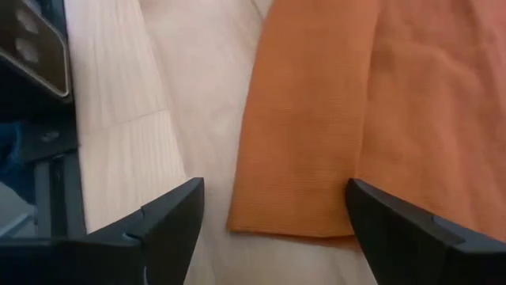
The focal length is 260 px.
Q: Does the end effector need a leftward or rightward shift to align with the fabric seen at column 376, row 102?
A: Right, as far as I can tell.
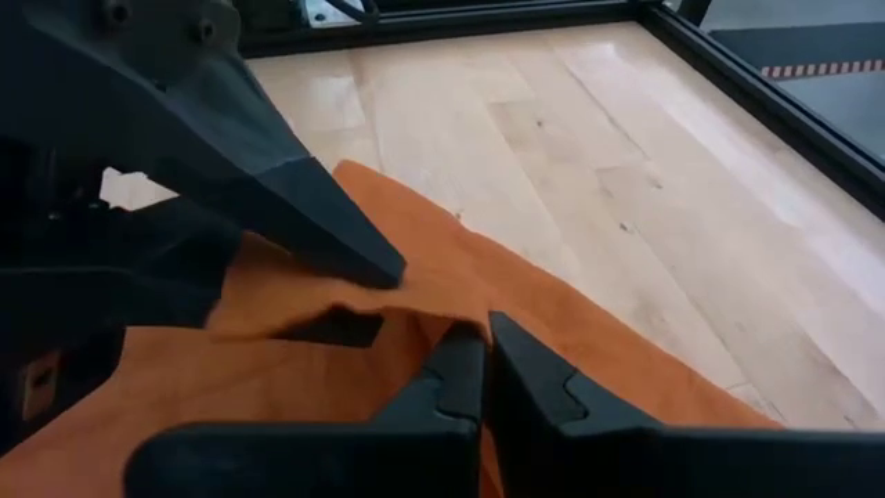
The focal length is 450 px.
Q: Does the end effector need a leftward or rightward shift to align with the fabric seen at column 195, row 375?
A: Left, as far as I can tell.
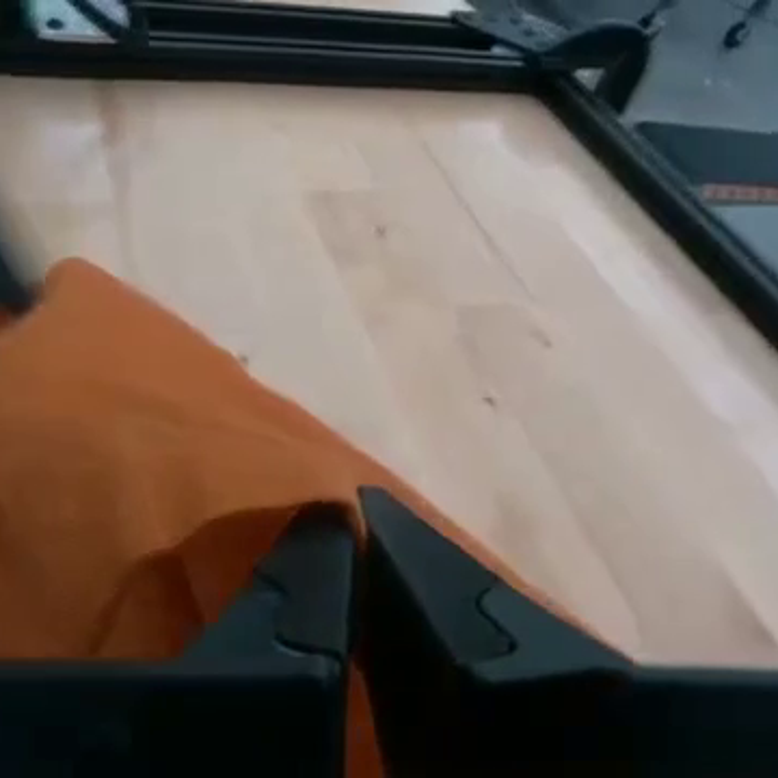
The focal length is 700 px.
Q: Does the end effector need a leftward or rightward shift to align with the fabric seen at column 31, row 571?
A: Left, as far as I can tell.
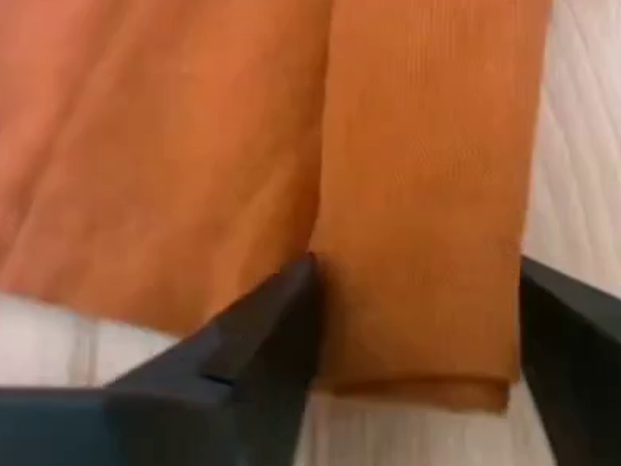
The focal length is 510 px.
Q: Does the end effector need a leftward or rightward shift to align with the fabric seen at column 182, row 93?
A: Left, as far as I can tell.
